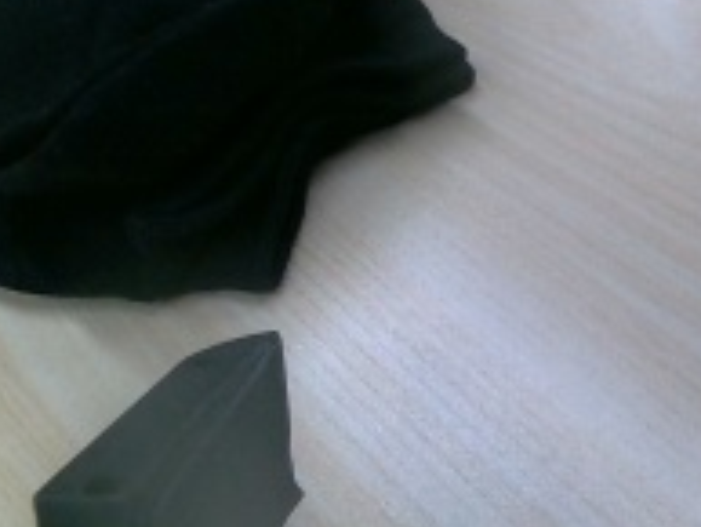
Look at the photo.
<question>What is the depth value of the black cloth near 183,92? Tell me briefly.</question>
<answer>It's roughly 13.1 cm from the lens.</answer>
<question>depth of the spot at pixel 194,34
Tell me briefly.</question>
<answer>I'd say 12.8 cm.</answer>
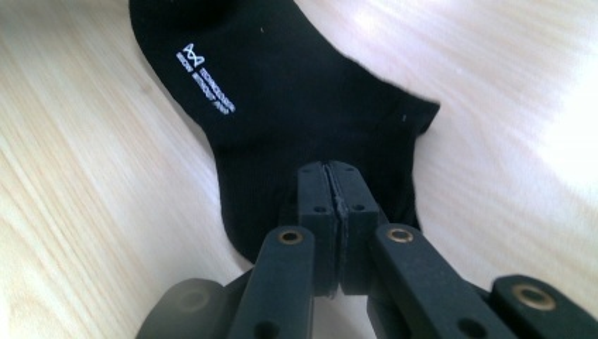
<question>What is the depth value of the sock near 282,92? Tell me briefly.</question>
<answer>It's roughly 14.2 cm from the lens.</answer>
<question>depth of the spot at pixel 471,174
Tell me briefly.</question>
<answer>I'd say 12.8 cm.</answer>
